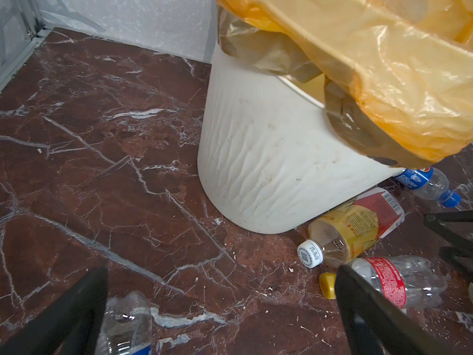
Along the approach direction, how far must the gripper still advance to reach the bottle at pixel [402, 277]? 5.4in
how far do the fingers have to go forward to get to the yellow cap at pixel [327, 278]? 5.6in
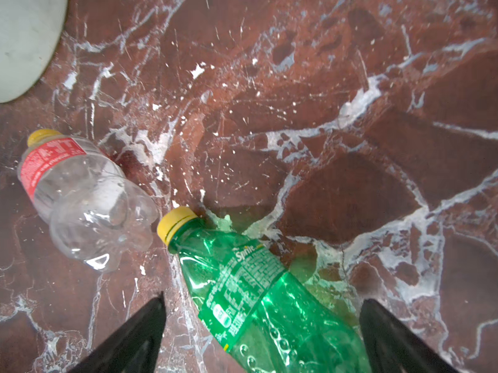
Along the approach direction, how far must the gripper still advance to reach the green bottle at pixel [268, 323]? 0.5in
